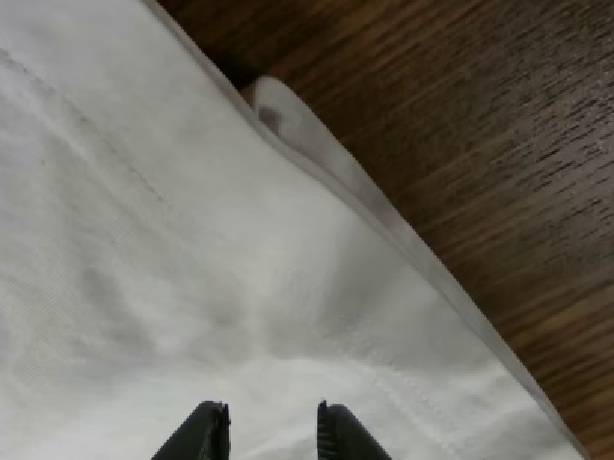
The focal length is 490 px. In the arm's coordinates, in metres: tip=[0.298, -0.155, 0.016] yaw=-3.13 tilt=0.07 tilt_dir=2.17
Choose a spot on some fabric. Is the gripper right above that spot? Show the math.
Fabric: pixel (88, 263)
Where the gripper would land: (268, 344)
Gap right in the picture ≈ -0.039 m
Gap up in the picture ≈ 0.022 m
Picture right, in the arm's axes = (cos(yaw), sin(yaw)) = (cos(-3.13), sin(-3.13)) = (-1.000, -0.012)
Picture up, in the arm's axes = (-sin(yaw), cos(yaw)) = (0.012, -1.000)
Move = gap right × picture right + gap up × picture up = -0.039 × (-1.000, -0.012) + 0.022 × (0.012, -1.000) = (0.039, -0.022) m
Target = tip + move = (0.298, -0.155) + (0.039, -0.022) = (0.337, -0.177) m
Length of the move = √(0.039² + (-0.022)²) = 0.045 m
Lined up (within 0.02 m)? 0.045 ≥ 0.02, so no
